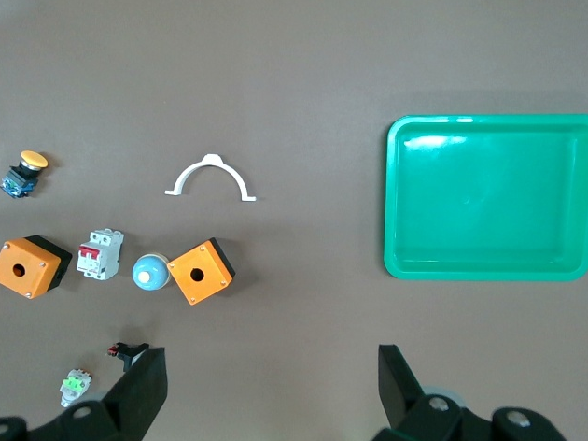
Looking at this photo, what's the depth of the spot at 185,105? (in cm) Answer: 59.7 cm.
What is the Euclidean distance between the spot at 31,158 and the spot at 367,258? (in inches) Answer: 23.0 in.
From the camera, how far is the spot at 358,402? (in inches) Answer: 25.7 in.
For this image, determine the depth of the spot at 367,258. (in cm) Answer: 61.7 cm.
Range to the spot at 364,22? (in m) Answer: 0.565 m.
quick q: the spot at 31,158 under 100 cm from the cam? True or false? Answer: True.
